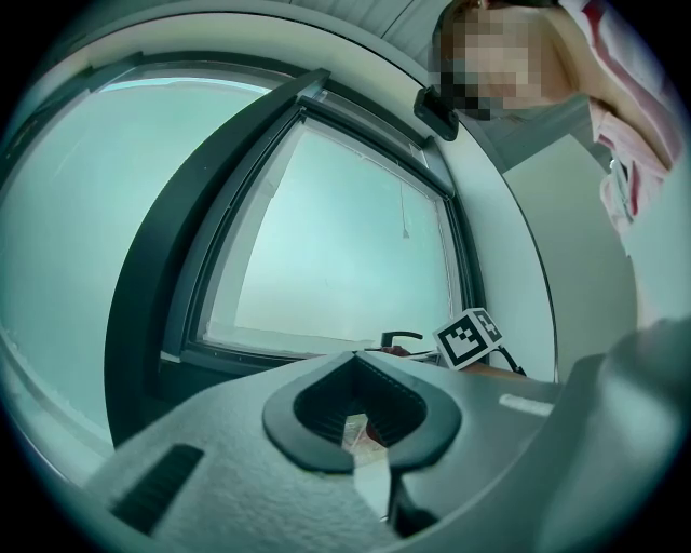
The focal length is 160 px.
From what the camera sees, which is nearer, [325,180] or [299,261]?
[299,261]

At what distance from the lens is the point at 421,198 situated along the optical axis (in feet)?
2.374

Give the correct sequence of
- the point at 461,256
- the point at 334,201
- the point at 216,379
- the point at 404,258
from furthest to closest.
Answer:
1. the point at 461,256
2. the point at 404,258
3. the point at 334,201
4. the point at 216,379

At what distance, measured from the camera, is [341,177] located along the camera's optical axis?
504mm

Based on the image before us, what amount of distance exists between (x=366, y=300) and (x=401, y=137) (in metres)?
1.233

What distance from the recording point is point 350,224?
0.468 metres

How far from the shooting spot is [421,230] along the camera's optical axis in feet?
2.107

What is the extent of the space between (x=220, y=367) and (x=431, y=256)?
718 mm

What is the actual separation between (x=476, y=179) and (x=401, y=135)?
669mm

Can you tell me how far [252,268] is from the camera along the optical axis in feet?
1.034

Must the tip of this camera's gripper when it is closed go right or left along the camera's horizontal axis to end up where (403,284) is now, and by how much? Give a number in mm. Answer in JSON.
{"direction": "right", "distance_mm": 164}

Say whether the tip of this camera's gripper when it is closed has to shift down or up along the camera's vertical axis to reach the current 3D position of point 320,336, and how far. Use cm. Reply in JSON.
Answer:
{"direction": "down", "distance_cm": 8.2}

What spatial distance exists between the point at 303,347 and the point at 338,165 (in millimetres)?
576

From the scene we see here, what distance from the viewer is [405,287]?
0.508 meters

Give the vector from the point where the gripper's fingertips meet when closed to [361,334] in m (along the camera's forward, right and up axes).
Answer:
(0.282, 0.021, -0.094)

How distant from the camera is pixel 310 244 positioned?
1.288 ft

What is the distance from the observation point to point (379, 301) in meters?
0.445

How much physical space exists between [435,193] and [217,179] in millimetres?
856

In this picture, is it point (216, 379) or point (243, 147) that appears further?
point (243, 147)

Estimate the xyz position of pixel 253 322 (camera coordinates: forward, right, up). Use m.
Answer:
(0.290, -0.191, -0.094)

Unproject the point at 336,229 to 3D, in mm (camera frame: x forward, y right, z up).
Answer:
(440, -36, 126)

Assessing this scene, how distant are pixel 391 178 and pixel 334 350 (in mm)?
696

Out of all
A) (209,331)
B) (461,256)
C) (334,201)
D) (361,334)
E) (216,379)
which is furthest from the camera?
(461,256)

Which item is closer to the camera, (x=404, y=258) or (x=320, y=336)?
(x=320, y=336)

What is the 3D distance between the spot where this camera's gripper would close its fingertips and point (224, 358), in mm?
232

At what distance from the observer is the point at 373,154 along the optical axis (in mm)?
573

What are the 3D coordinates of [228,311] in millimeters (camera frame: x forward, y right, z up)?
(272, -236, -71)
